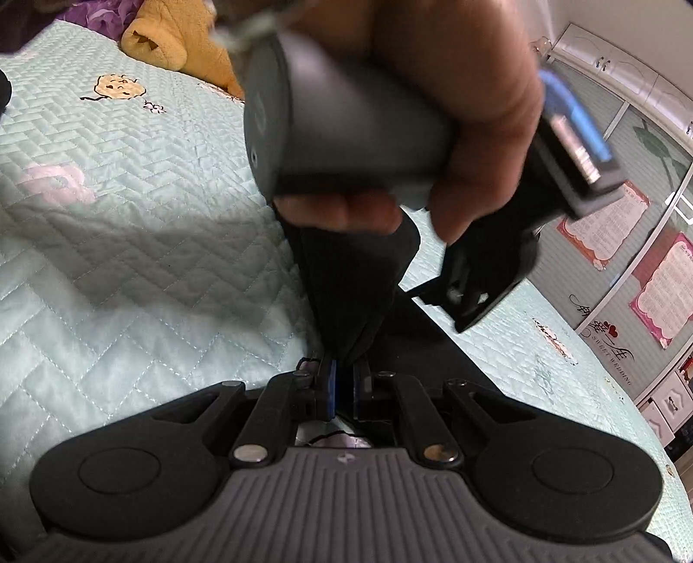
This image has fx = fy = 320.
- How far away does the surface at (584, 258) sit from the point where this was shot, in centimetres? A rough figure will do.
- Roughly 175 centimeters
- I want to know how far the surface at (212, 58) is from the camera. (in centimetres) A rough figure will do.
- Roughly 51 centimeters
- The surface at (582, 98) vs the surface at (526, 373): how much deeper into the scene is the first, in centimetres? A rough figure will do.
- Roughly 133 centimeters
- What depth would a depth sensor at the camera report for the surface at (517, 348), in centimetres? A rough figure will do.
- Roughly 36 centimeters
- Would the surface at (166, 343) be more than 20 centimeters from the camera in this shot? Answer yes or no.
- No
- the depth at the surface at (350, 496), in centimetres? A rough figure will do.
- Roughly 5 centimeters
